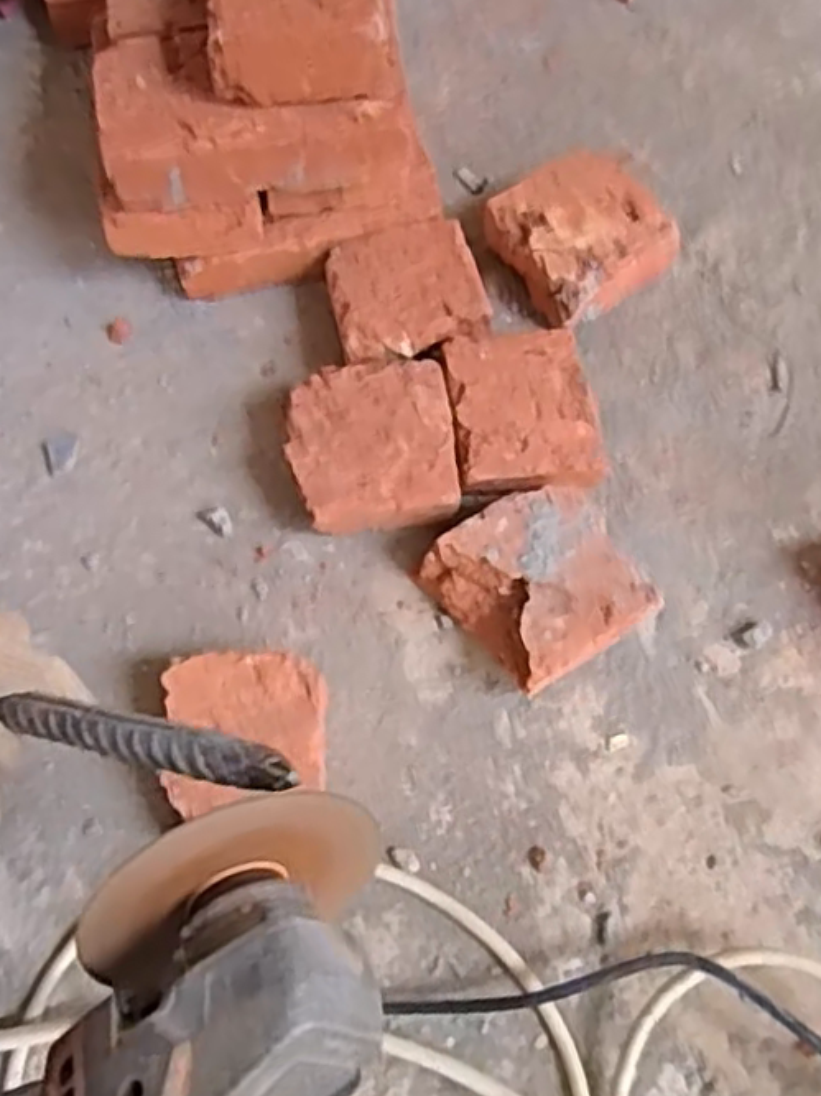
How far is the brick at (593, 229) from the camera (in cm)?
72.3
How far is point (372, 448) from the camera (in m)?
0.624
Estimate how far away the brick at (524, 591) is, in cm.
61.4
